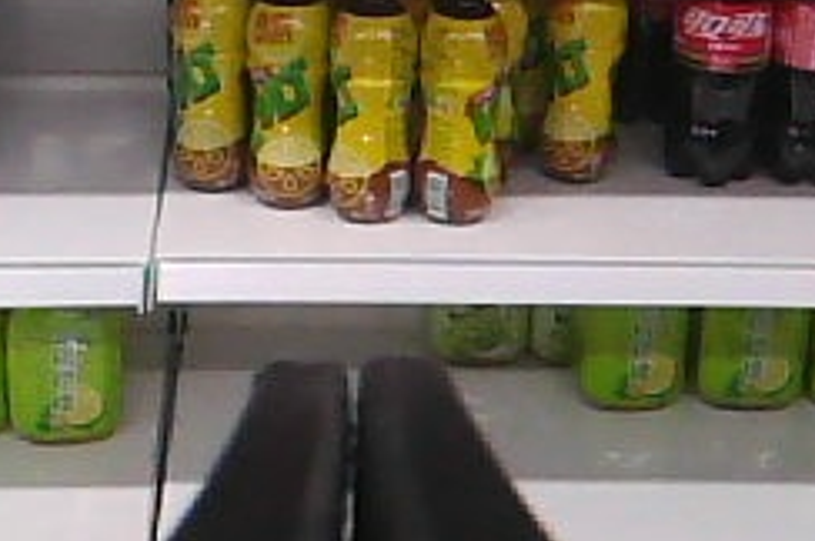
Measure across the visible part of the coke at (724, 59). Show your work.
Physical size ≈ 7.7 cm
Endpoints: (673, 56), (770, 62)
Apparent size = √((770 − 673)² + (62 − 56)²) = 97 px
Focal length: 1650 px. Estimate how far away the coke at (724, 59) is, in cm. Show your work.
Depth = focal length × physical size ÷ apparent size = 1650 × 7.7 ÷ 97 = 131.0 cm
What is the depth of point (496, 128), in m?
1.273
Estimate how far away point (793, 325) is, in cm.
147.0
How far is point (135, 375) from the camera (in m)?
1.537
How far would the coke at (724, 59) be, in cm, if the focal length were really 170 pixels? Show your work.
Depth = focal length × physical size ÷ apparent size = 170 × 7.7 ÷ 97 = 13.5 cm
